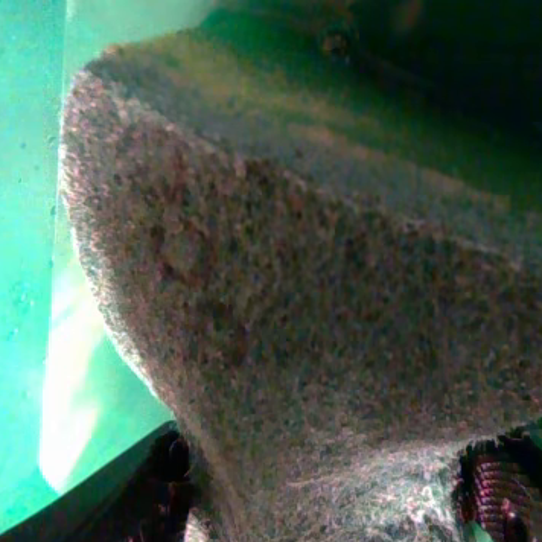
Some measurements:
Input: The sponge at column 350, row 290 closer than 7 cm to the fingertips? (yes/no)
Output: yes
